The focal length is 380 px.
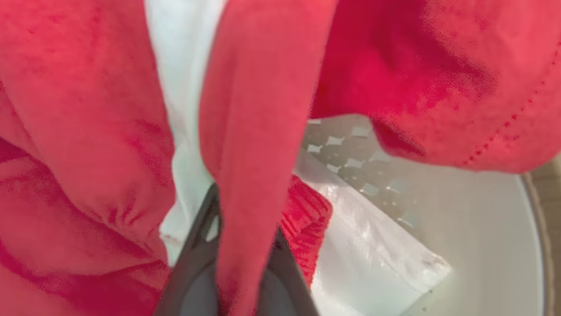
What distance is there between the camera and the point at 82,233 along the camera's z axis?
0.398ft

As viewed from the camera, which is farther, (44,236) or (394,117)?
(44,236)

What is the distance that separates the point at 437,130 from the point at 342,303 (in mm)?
86

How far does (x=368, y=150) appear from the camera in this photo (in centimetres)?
14.4

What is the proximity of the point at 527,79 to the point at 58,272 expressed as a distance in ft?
0.462

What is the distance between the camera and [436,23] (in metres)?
0.084

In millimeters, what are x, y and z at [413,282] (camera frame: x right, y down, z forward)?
(48, 46, 144)

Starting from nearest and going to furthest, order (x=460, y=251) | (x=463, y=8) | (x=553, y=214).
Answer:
(x=463, y=8) → (x=553, y=214) → (x=460, y=251)

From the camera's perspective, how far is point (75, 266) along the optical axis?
0.118 meters

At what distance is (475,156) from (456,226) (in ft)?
0.145

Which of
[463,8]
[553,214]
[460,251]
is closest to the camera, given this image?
[463,8]

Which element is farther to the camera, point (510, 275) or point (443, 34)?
point (510, 275)

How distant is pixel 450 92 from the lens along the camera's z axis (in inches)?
3.51

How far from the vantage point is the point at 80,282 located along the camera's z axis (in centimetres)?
12.0

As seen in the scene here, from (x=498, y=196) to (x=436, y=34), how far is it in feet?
0.193

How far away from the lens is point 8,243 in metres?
0.116

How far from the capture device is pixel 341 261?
0.492ft

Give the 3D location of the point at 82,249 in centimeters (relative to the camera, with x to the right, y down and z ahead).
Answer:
(-6.7, 3.1, 12.0)

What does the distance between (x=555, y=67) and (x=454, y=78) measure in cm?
1.9

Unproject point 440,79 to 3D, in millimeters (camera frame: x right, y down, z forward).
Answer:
(35, -17, 89)

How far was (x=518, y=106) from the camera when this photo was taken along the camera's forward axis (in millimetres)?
87

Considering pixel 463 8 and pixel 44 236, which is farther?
pixel 44 236

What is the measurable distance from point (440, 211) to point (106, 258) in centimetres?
11.4
